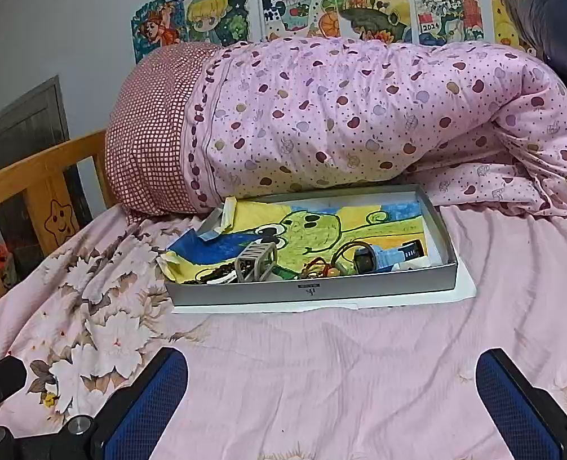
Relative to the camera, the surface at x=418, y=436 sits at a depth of 196 mm.
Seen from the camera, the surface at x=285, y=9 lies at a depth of 1070 mm.
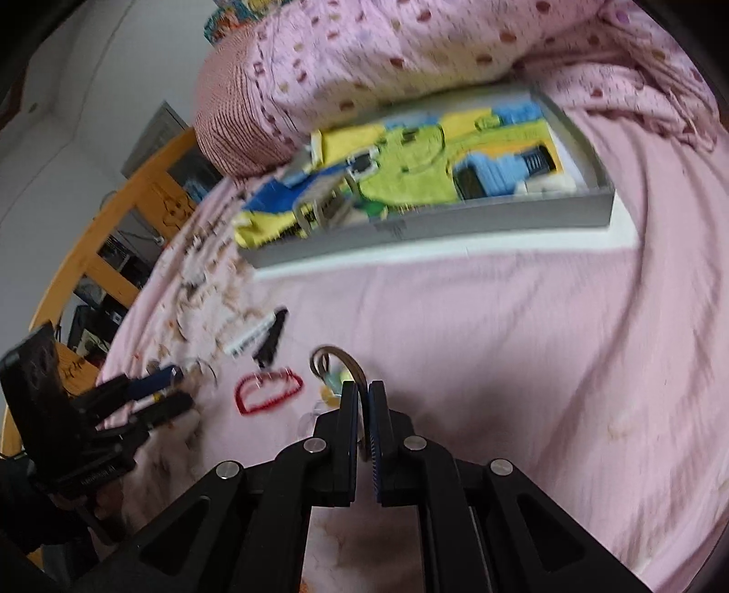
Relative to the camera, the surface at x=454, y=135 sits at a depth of 259 mm.
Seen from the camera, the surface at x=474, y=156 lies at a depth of 147 mm.
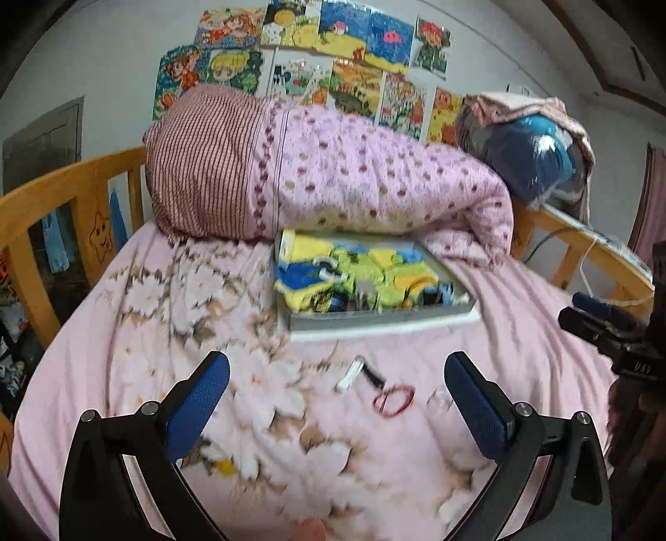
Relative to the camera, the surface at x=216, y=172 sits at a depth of 422 mm.
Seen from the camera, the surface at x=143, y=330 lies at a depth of 268 mm.
